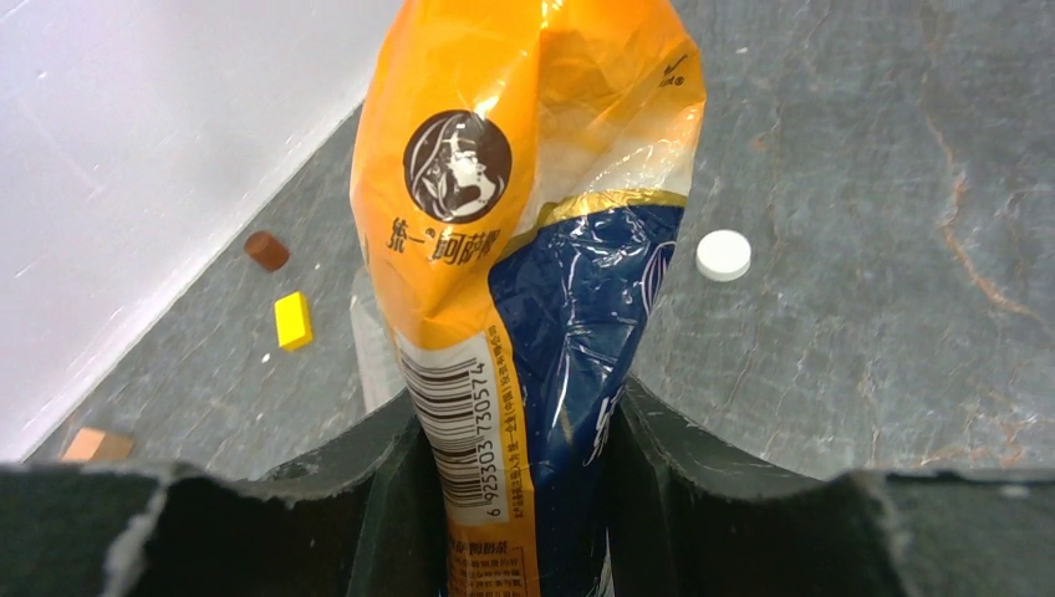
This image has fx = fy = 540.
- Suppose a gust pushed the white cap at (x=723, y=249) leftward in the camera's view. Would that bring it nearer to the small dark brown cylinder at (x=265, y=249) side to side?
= yes
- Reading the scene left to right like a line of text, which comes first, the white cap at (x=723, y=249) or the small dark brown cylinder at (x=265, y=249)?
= the small dark brown cylinder
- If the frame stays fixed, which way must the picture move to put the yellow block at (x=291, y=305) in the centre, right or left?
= right
